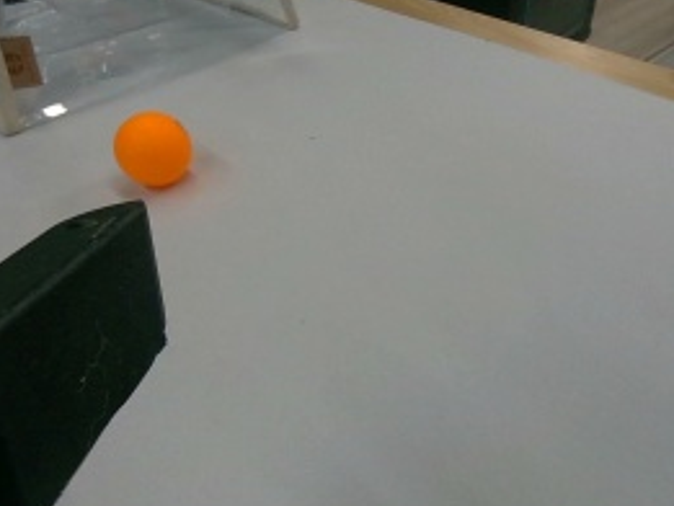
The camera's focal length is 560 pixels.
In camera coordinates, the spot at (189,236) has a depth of 291 millimetres.
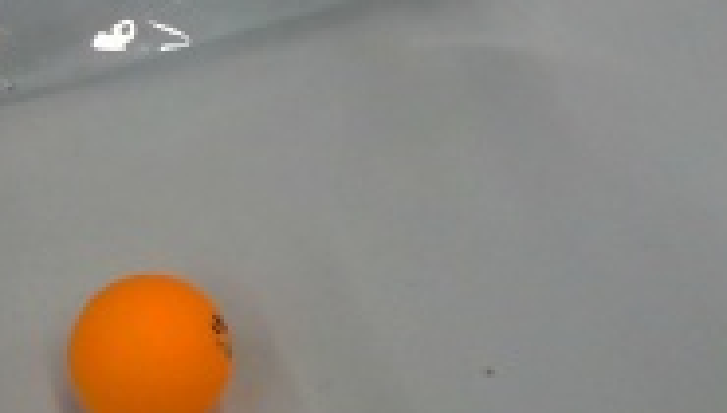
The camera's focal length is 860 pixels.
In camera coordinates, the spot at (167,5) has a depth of 319 millimetres.
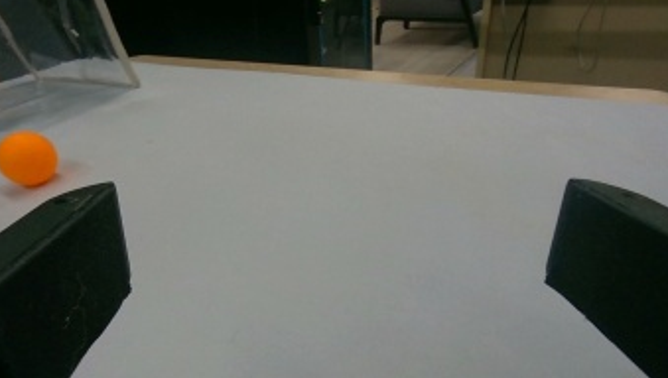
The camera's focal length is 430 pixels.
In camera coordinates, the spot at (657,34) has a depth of 1198 millimetres.
